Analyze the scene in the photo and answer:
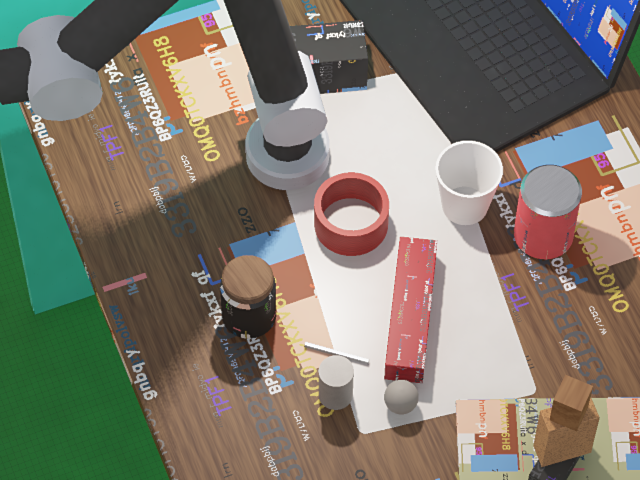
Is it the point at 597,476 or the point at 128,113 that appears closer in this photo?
the point at 597,476

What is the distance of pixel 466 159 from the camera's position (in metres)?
2.902

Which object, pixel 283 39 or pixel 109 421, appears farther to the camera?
pixel 109 421

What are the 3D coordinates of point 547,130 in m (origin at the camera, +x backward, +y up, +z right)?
(-2.991, 0.140, 0.291)

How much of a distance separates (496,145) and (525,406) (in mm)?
369

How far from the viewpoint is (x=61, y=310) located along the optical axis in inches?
150.11

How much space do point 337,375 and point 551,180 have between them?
356 mm

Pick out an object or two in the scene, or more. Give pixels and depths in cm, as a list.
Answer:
- box (410, 310): 281.0 cm

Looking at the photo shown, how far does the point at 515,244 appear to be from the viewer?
290.4 centimetres

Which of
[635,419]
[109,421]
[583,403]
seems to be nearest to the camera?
[583,403]

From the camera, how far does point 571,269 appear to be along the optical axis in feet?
9.468

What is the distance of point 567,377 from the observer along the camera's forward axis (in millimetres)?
2611

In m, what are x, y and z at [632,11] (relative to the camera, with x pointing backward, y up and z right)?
(-2.908, 0.284, 0.388)

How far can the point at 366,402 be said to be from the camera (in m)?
2.789

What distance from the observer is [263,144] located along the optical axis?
2929 millimetres

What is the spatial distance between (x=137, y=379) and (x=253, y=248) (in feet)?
0.748

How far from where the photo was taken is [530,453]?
2.745 metres

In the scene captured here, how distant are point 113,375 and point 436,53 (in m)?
0.977
